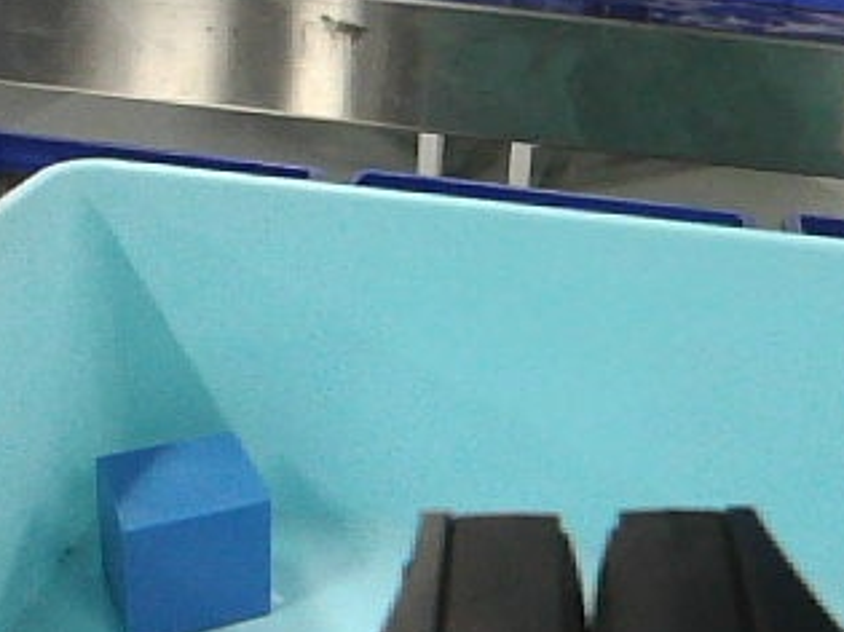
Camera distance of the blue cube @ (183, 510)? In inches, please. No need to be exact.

Looks like 12 in.

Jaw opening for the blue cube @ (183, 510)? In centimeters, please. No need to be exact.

The blue cube @ (183, 510): about 4 cm.

